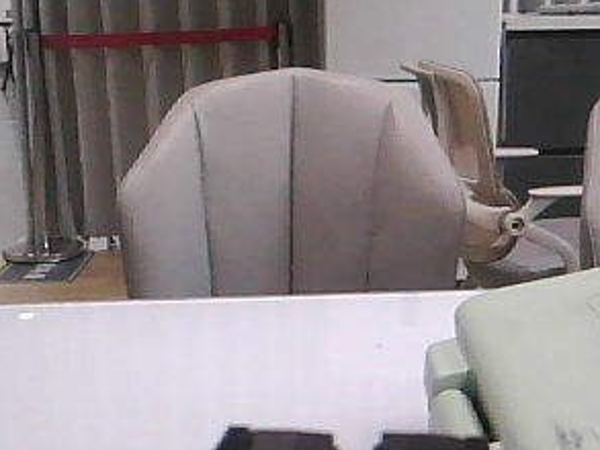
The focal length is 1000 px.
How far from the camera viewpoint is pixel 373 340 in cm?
81.5

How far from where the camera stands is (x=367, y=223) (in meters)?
1.471

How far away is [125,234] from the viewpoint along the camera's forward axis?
1.412 metres

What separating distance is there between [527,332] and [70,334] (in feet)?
1.519

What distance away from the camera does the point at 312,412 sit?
26.86 inches

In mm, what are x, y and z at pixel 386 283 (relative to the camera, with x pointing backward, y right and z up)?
(-1452, 125, -85)

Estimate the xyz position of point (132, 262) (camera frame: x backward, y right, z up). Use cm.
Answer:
(-141.9, -23.4, -5.4)

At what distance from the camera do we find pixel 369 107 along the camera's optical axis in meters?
1.492

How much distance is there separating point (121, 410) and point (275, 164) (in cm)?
84.7

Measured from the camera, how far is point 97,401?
2.328 ft

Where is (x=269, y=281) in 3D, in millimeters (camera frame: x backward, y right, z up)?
(-1513, -46, -85)

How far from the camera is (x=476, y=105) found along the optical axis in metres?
2.046

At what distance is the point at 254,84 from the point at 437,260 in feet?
1.285

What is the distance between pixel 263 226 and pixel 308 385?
78.9 centimetres

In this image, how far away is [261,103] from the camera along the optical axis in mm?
1516

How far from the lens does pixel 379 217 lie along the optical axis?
57.36 inches

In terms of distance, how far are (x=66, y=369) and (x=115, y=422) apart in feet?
0.380
